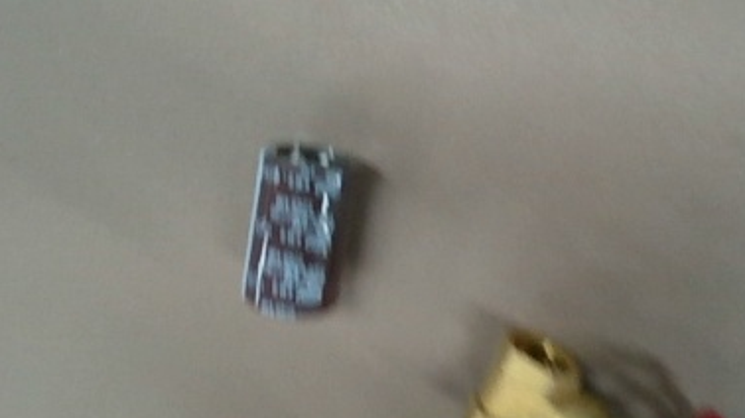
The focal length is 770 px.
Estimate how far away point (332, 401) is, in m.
0.26
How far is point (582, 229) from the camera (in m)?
0.23
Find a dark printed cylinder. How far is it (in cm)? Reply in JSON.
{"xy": [294, 231], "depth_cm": 22.1}
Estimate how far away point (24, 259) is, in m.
0.26
